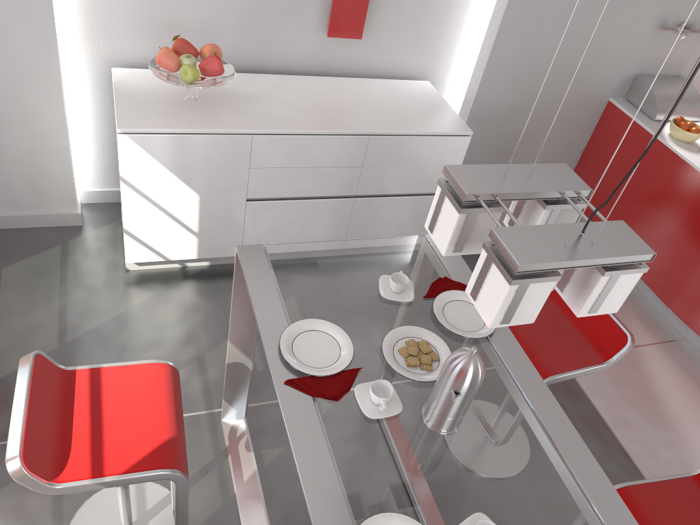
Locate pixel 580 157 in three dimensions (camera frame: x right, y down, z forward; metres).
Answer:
(1.65, -0.75, 4.36)

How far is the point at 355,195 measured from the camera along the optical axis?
130 inches

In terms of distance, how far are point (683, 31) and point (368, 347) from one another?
334 cm

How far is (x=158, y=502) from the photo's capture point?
2322mm

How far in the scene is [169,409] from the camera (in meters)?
1.82

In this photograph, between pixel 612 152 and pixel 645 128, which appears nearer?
pixel 645 128

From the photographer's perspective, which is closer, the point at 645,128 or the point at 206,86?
the point at 206,86

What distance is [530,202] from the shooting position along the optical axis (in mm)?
1276

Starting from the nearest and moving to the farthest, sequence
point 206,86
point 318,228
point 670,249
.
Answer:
point 206,86 → point 318,228 → point 670,249

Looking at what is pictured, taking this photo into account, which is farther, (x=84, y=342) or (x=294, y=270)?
(x=84, y=342)

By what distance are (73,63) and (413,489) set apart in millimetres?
2712

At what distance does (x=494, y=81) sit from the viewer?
368 centimetres

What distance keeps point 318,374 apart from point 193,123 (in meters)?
1.61

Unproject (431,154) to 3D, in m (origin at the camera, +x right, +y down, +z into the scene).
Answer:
(0.44, -0.58, 3.29)

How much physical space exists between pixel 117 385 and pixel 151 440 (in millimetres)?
226

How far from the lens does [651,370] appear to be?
3.42 metres

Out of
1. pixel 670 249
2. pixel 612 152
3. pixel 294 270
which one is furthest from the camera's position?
pixel 612 152

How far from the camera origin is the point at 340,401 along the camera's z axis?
5.32ft

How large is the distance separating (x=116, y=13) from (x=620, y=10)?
9.33 ft

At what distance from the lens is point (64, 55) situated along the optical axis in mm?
3021

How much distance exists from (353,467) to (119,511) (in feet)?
3.50

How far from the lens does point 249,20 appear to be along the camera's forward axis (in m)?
3.19

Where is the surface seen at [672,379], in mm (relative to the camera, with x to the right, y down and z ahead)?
(1808, 656, 3393)
